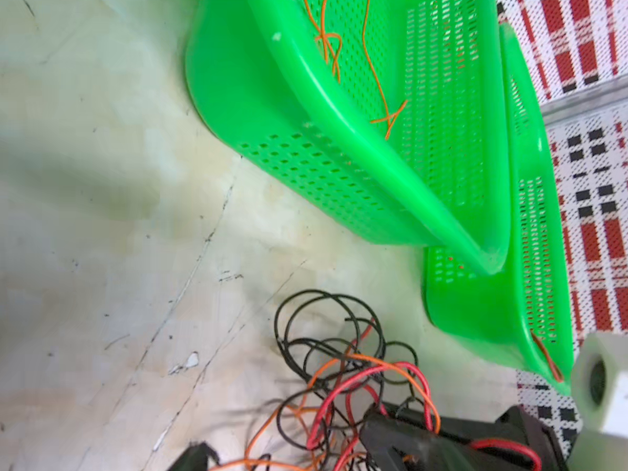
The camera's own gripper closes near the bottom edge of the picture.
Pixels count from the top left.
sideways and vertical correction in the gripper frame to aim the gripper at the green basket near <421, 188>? Move the gripper 4.6 centimetres to the right and 4.6 centimetres up.
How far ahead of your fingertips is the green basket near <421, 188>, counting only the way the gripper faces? 8.8 centimetres in the pointing direction.
